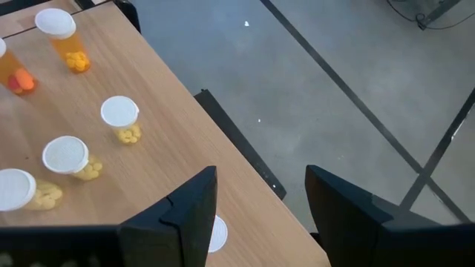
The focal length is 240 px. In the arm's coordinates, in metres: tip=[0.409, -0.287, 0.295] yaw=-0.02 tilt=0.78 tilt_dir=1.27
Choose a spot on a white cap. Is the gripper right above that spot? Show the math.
White cap: pixel (17, 180)
Spot straight below the gripper: (214, 205)
Error right in the image ≈ -0.138 m
Error up in the image ≈ 0.005 m
Image right, in the arm's axes = (cos(yaw), sin(yaw)) = (cos(-0.02), sin(-0.02)) = (1.000, -0.020)
Image up, in the arm's axes = (-sin(yaw), cos(yaw)) = (0.020, 1.000)
Move = error right × image right + error up × image up = -0.138 × (1.000, -0.020) + 0.005 × (0.020, 1.000) = (-0.138, 0.008) m
New position = tip + move = (0.409, -0.287) + (-0.138, 0.008) = (0.271, -0.279) m
Distance to move = √((-0.138)² + 0.008²) = 0.138 m
Lined up (within 0.02 m)? 0.138 ≥ 0.02, so no
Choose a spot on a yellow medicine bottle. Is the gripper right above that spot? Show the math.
Yellow medicine bottle: pixel (55, 22)
Spot straight below the gripper: (214, 205)
Error right in the image ≈ -0.148 m
Error up in the image ≈ 0.133 m
Image right, in the arm's axes = (cos(yaw), sin(yaw)) = (cos(-0.02), sin(-0.02)) = (1.000, -0.020)
Image up, in the arm's axes = (-sin(yaw), cos(yaw)) = (0.020, 1.000)
Move = error right × image right + error up × image up = -0.148 × (1.000, -0.020) + 0.133 × (0.020, 1.000) = (-0.145, 0.136) m
New position = tip + move = (0.409, -0.287) + (-0.145, 0.136) = (0.264, -0.151) m
Distance to move = √((-0.145)² + 0.136²) = 0.199 m
Lined up (within 0.02 m)? 0.199 ≥ 0.02, so no
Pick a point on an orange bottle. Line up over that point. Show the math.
Orange bottle: pixel (17, 78)
Spot straight below the gripper: (214, 205)
Error right in the image ≈ -0.185 m
Error up in the image ≈ 0.100 m
Image right, in the arm's axes = (cos(yaw), sin(yaw)) = (cos(-0.02), sin(-0.02)) = (1.000, -0.020)
Image up, in the arm's axes = (-sin(yaw), cos(yaw)) = (0.020, 1.000)
Move = error right × image right + error up × image up = -0.185 × (1.000, -0.020) + 0.100 × (0.020, 1.000) = (-0.183, 0.104) m
New position = tip + move = (0.409, -0.287) + (-0.183, 0.104) = (0.226, -0.183) m
Distance to move = √((-0.183)² + 0.104²) = 0.210 m
Lined up before the move (within 0.02 m)? 0.210 ≥ 0.02, so no
